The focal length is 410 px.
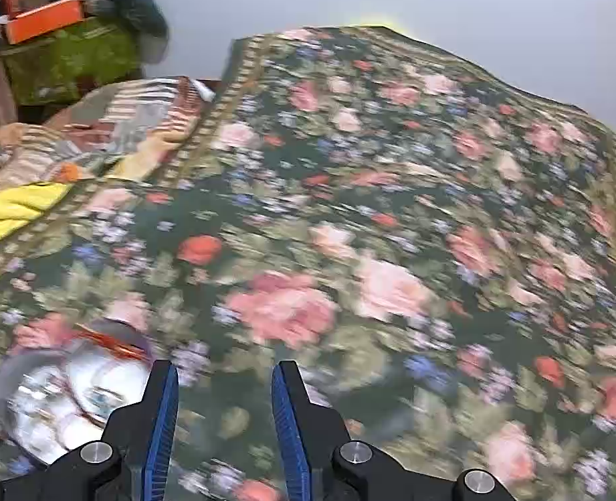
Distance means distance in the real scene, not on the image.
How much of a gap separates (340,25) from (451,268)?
1.28 m

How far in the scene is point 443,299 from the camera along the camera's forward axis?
28.1 cm

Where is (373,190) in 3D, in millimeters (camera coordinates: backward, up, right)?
(-404, 59, 66)

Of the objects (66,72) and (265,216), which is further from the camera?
(66,72)

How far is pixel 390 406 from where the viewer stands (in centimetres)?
21.4

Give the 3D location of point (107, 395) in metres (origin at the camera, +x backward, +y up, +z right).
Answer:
(-0.195, -0.079, -0.106)

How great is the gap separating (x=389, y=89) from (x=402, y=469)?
0.66 metres

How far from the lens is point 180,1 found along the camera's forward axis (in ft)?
4.56

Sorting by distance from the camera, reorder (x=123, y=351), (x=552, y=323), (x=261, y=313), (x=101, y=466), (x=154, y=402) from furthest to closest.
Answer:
(x=552, y=323) → (x=261, y=313) → (x=123, y=351) → (x=154, y=402) → (x=101, y=466)

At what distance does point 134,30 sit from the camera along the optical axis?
1.47 m

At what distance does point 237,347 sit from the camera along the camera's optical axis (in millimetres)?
232

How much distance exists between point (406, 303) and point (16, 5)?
1.67 m

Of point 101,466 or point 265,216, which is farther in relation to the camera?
point 265,216

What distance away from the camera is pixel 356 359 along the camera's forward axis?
0.746ft

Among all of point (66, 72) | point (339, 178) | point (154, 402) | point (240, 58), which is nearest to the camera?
point (154, 402)

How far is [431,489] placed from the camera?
0.238 ft

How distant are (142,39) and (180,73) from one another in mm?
239

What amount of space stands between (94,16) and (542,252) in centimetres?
158.2

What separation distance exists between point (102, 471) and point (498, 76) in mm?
1526

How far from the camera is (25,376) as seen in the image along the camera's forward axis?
19.3cm

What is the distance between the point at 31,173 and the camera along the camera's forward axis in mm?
677

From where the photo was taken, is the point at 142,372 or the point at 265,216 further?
the point at 265,216

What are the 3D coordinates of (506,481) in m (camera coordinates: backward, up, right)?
(-0.186, -0.123, 0.119)
